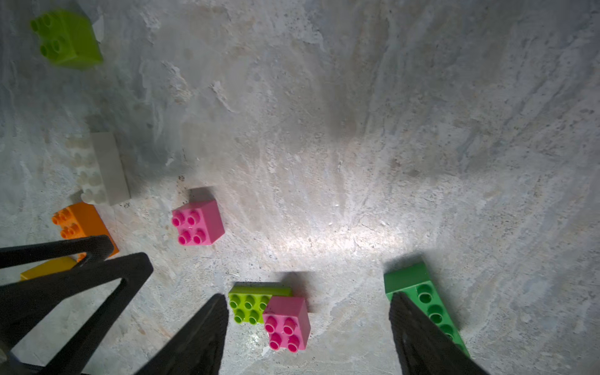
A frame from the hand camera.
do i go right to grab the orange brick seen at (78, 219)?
no
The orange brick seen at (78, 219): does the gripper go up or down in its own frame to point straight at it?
down
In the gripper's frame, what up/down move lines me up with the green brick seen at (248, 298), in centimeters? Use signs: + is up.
-8.9
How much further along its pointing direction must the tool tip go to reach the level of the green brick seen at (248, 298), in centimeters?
6.9
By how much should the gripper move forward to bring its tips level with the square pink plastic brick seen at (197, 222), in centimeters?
8.1
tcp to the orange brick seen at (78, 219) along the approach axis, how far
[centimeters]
11.7
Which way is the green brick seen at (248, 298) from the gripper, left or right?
left
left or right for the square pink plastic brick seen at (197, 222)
left
